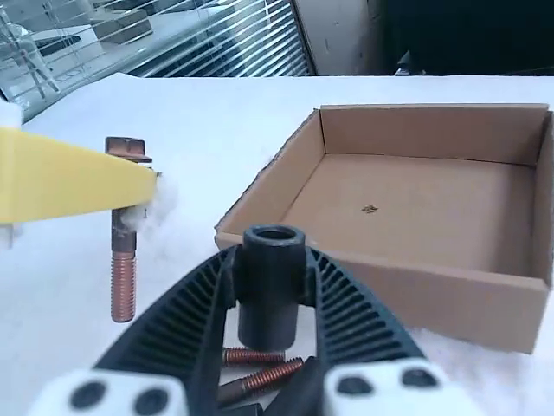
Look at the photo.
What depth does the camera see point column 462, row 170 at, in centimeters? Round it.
29 cm

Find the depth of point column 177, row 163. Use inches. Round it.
17 in

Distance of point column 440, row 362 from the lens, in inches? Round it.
7 in

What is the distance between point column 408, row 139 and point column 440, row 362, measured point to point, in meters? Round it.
0.17 m

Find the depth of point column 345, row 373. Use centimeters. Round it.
8 cm

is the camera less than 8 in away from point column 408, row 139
no

